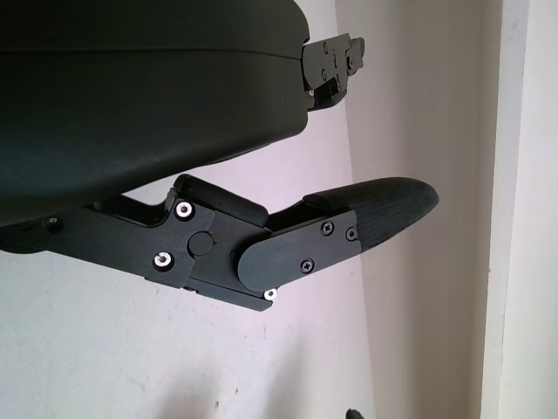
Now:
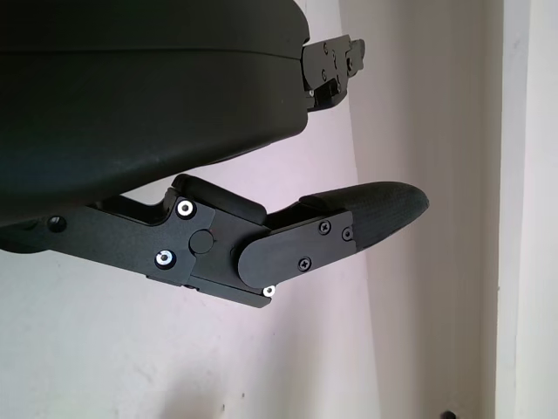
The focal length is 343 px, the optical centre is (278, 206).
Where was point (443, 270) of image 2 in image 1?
[436, 258]
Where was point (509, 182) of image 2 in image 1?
[503, 173]
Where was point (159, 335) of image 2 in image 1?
[153, 346]
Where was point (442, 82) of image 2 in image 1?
[439, 71]
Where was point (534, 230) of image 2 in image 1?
[527, 220]
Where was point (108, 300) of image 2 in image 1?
[101, 320]
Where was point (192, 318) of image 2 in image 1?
[185, 326]
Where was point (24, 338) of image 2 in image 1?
[20, 366]
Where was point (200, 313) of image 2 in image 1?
[193, 321]
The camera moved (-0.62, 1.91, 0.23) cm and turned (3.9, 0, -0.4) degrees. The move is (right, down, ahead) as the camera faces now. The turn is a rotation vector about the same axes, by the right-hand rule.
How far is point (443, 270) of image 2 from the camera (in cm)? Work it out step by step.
In image 1: (436, 258)
Lens distortion: small
With the camera's turn undone = (436, 258) rotated by (-3.9, 0, 0.4) degrees = (438, 283)
Disparity in y = 283 - 270 = 13 px
Pixels from centre = 283 - 206 = 77 px
Depth = (focal length * move down - pixels from centre * move ahead) / disparity = (343 * 1.91 - 77 * 0.23) / 13 = (655.13 - 17.71) / 13 = 637.42 / 13 = 49.0 cm
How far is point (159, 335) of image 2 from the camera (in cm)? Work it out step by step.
In image 1: (153, 346)
Lens distortion: small
With the camera's turn undone = (153, 346) rotated by (-3.9, 0, 0.4) degrees = (148, 373)
Disparity in y = 373 - 335 = 38 px
Pixels from centre = 373 - 206 = 167 px
Depth = (focal length * move down - pixels from centre * move ahead) / disparity = (343 * 1.91 - 167 * 0.23) / 38 = (655.13 - 38.41) / 38 = 616.72 / 38 = 16.2 cm
